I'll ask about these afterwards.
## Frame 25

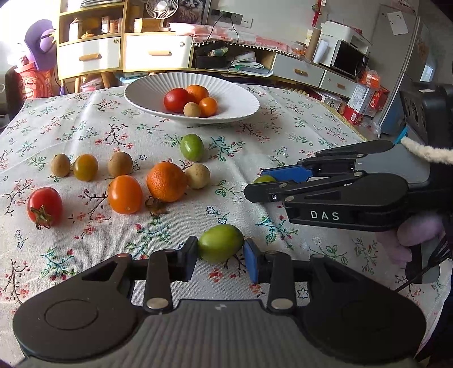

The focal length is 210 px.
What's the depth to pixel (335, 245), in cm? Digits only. 18.2
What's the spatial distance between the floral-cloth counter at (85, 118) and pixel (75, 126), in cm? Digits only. 1.9
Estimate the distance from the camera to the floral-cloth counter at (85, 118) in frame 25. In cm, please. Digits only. 25.8
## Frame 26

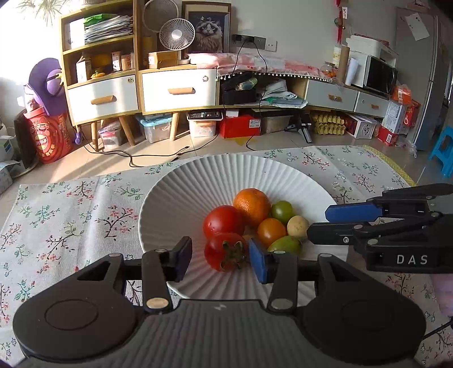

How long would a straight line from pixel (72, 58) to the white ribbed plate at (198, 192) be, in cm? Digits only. 103.1
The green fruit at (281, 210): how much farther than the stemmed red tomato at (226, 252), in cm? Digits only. 5.8
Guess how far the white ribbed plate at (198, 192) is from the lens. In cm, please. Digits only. 24.2
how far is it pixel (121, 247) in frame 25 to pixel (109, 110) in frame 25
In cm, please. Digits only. 24.3
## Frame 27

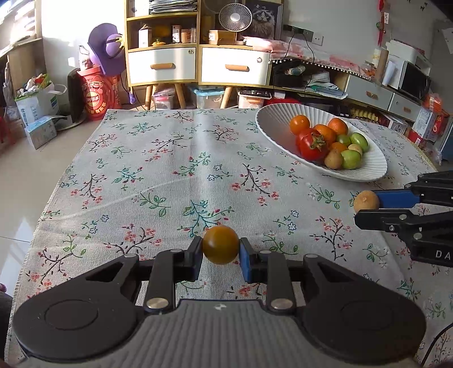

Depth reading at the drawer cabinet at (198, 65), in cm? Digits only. 92.3
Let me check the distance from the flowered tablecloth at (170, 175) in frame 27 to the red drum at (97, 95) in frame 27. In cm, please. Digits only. 112.1
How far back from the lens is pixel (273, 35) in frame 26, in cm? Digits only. 103.0
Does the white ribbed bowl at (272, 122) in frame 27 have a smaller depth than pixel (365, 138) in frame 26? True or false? True.
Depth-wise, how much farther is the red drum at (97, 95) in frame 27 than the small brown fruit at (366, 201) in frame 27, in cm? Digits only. 82.9
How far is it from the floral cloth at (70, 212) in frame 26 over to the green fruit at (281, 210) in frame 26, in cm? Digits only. 26.9
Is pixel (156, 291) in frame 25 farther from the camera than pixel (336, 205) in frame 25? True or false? False.
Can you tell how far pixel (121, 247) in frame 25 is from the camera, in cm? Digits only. 15.1
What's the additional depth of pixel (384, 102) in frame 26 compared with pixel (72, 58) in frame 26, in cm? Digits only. 52.5
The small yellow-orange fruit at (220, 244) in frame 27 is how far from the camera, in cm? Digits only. 13.9
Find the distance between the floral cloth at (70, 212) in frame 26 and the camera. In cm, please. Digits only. 23.5
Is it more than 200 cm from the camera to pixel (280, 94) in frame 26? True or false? False.
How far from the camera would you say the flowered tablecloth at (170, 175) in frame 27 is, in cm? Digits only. 23.8
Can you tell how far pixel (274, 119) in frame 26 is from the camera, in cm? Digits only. 115.9
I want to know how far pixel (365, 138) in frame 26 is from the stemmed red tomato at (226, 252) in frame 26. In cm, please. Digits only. 170.3
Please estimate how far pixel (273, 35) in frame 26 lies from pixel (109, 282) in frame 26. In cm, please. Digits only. 146.4
